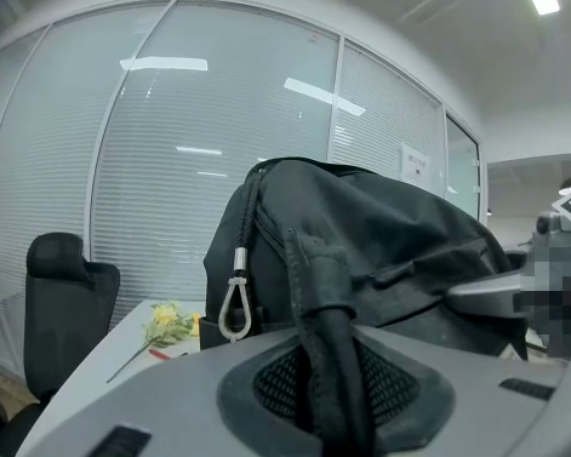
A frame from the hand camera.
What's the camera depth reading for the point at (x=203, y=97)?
719 millimetres
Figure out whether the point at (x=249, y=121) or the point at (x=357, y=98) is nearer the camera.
the point at (x=249, y=121)
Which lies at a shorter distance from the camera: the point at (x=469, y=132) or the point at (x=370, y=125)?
the point at (x=370, y=125)
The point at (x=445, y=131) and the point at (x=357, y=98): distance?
963 millimetres
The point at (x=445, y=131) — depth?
1096 millimetres
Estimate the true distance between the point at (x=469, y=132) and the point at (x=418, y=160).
1184 millimetres
